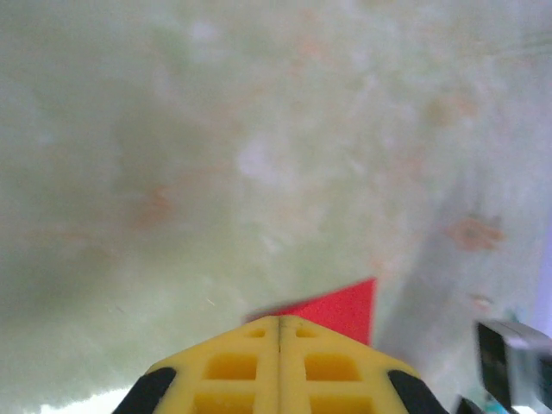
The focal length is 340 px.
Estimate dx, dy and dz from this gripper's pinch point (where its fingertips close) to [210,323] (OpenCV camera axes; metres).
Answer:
(-0.026, 0.015, 0.033)

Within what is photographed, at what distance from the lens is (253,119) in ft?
0.423

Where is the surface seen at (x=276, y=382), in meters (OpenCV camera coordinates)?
(0.000, 0.031, 0.060)

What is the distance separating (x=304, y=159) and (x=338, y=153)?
0.080 feet

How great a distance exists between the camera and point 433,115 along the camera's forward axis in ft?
0.750

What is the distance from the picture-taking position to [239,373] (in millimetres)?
73

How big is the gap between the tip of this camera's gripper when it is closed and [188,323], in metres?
0.044

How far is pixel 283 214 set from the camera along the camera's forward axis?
0.146 m

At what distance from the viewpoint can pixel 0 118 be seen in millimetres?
80

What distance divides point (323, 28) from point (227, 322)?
13.1 centimetres

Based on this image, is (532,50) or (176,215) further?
(532,50)

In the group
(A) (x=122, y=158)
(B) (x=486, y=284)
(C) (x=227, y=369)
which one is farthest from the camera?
(B) (x=486, y=284)

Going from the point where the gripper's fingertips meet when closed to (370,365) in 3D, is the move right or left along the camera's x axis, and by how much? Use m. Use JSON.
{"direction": "right", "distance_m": 0.017}

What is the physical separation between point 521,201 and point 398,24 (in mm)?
351

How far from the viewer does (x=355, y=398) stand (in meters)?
0.058

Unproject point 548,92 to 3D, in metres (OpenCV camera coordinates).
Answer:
(0.357, -0.150, 0.441)

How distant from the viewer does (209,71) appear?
4.49 inches

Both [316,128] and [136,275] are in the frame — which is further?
[316,128]

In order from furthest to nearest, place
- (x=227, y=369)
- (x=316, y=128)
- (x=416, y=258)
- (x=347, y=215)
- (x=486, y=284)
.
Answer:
(x=486, y=284)
(x=416, y=258)
(x=347, y=215)
(x=316, y=128)
(x=227, y=369)

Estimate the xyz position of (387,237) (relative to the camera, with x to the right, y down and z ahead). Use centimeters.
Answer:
(6.9, 1.9, 20.9)

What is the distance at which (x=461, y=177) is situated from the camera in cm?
27.7

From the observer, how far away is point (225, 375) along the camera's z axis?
73 mm

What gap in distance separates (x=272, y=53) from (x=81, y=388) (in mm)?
131

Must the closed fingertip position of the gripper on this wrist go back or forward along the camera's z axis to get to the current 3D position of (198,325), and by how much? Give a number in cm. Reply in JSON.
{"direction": "forward", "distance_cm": 3.0}

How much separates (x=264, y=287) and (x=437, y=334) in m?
0.215

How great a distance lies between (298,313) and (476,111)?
237 mm

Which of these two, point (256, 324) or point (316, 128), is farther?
point (316, 128)
